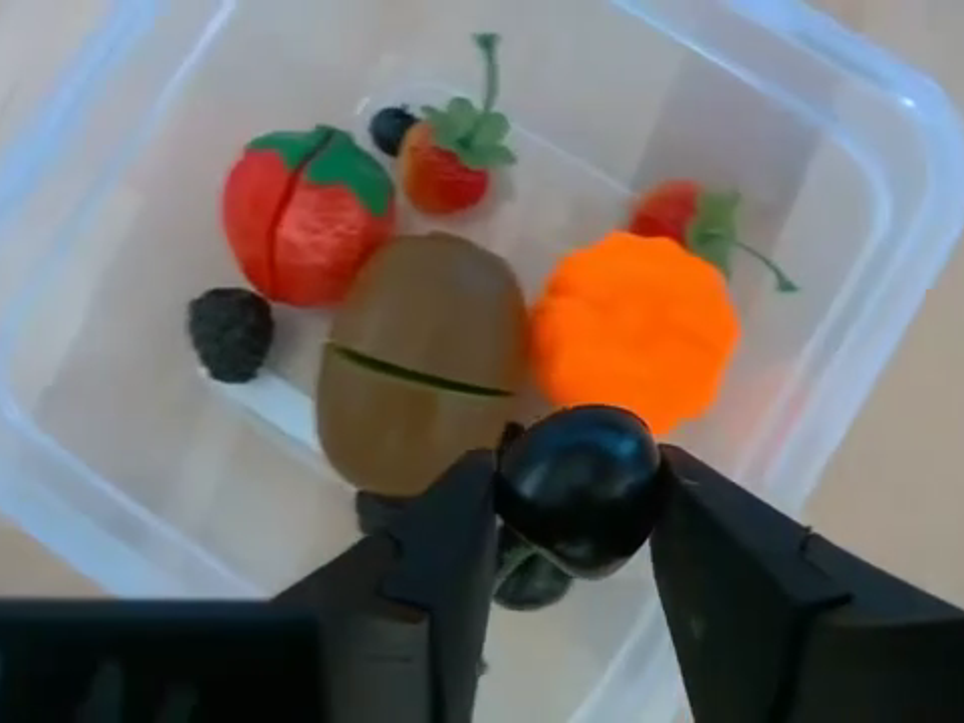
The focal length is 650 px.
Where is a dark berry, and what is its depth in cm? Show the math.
Position in the image: (579, 483)
Edges: (531, 538), (646, 423)
Size in the image = sqrt((646 - 531)^2 + (538 - 423)^2) = 163 px
True size ≈ 2.3 cm
Distance = focal length * true size / size in the image = 650 * 2.3 / 163 = 9.2 cm
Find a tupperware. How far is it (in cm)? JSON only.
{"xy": [870, 121], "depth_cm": 21.8}
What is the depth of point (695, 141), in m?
0.222
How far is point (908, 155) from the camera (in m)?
0.216
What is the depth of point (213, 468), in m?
0.219
